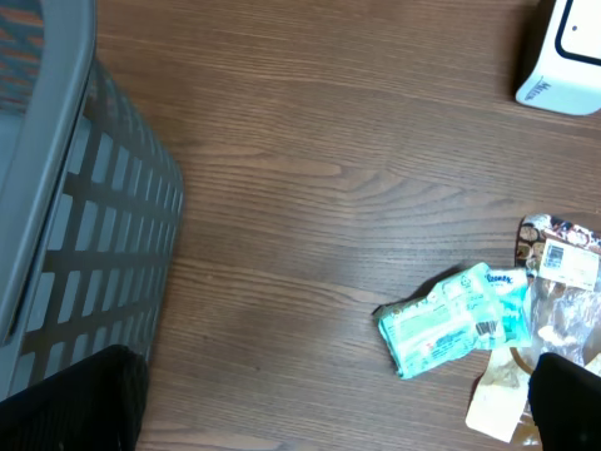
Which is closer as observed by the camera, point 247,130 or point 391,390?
point 391,390

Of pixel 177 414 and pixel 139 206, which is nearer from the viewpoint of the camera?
pixel 139 206

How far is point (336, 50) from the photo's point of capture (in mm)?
438

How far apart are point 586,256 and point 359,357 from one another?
24.5 centimetres

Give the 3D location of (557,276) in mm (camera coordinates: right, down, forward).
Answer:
(252, 50, 376)

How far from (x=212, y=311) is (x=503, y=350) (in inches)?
11.65

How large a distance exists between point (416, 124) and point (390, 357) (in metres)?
0.24

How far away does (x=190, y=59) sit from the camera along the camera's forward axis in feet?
1.46

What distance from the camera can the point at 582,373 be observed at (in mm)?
76

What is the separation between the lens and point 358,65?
43.5cm

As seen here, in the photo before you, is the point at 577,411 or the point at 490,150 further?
the point at 490,150

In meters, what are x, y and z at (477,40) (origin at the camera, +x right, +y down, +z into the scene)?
(0.195, -0.204, 0.431)

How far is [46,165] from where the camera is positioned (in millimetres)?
153

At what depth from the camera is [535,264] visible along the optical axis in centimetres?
39.2

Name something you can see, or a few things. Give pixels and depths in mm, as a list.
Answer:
- grey basket (46, 213): 159 mm

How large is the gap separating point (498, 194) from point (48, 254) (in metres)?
0.40

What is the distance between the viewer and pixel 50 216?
16.8cm

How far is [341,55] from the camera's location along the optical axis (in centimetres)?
43.7
